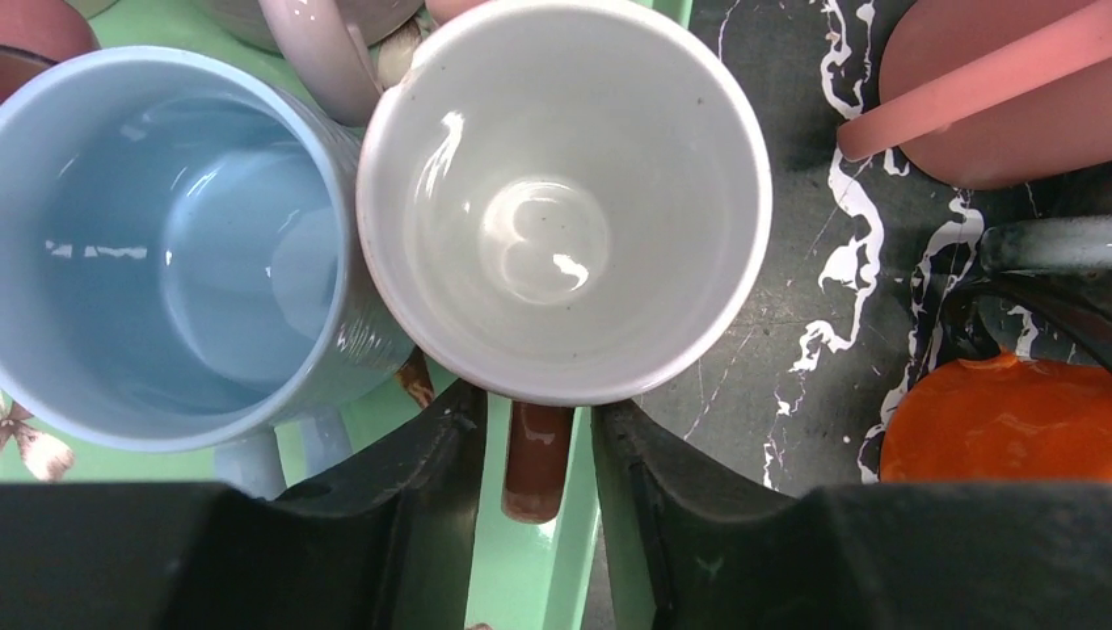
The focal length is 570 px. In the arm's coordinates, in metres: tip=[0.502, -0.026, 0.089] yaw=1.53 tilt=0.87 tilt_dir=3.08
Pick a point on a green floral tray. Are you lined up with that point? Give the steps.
Green floral tray: at (530, 571)
Where the gripper would land if lowered straight down: (536, 388)
Error right in the picture ≈ -0.001 m
Error up in the picture ≈ -0.078 m
Picture right, in the arm's axes = (cos(yaw), sin(yaw)) = (cos(1.53), sin(1.53)) = (0.041, 0.999)
Picture up, in the arm's axes = (-sin(yaw), cos(yaw)) = (-0.999, 0.041)
Move = error right · picture right + error up · picture up = -0.001 · (0.041, 0.999) + (-0.078) · (-0.999, 0.041) = (0.078, -0.004) m
New position = tip + move = (0.502, -0.026) + (0.078, -0.004) = (0.580, -0.030) m
Length of the move = √(0.078² + (-0.004)²) = 0.078 m
Lined up (within 0.02 m)? 0.078 ≥ 0.02, so no
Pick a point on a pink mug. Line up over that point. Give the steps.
Pink mug: at (1028, 62)
Where the gripper would land if lowered straight down: (536, 388)
Error right in the picture ≈ 0.126 m
Error up in the picture ≈ 0.085 m
Picture right, in the arm's axes = (cos(yaw), sin(yaw)) = (cos(1.53), sin(1.53)) = (0.041, 0.999)
Picture up, in the arm's axes = (-sin(yaw), cos(yaw)) = (-0.999, 0.041)
Move = error right · picture right + error up · picture up = 0.126 · (0.041, 0.999) + 0.085 · (-0.999, 0.041) = (-0.080, 0.129) m
New position = tip + move = (0.502, -0.026) + (-0.080, 0.129) = (0.422, 0.103) m
Length of the move = √((-0.080)² + 0.129²) = 0.152 m
Lined up before moving (within 0.02 m)? 0.152 ≥ 0.02, so no
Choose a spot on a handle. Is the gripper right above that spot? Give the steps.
Handle: at (1068, 45)
Where the gripper would land if lowered straight down: (536, 388)
Error right in the picture ≈ 0.131 m
Error up in the picture ≈ 0.086 m
Picture right, in the arm's axes = (cos(yaw), sin(yaw)) = (cos(1.53), sin(1.53)) = (0.041, 0.999)
Picture up, in the arm's axes = (-sin(yaw), cos(yaw)) = (-0.999, 0.041)
Move = error right · picture right + error up · picture up = 0.131 · (0.041, 0.999) + 0.086 · (-0.999, 0.041) = (-0.081, 0.134) m
New position = tip + move = (0.502, -0.026) + (-0.081, 0.134) = (0.421, 0.108) m
Length of the move = √((-0.081)² + 0.134²) = 0.157 m
Lined up (within 0.02 m)? 0.157 ≥ 0.02, so no
